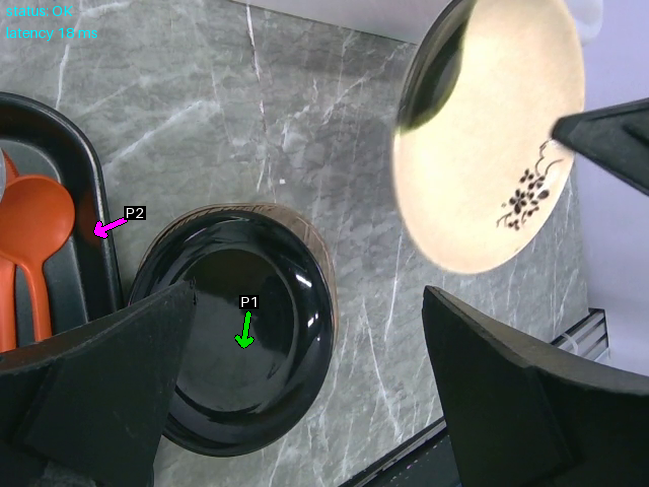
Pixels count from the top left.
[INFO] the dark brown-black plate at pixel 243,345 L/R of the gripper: left
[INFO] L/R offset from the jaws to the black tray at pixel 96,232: left by 4.5 inches
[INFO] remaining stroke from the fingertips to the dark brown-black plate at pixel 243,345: 1.4 inches
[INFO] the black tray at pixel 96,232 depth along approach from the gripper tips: 2.2 inches
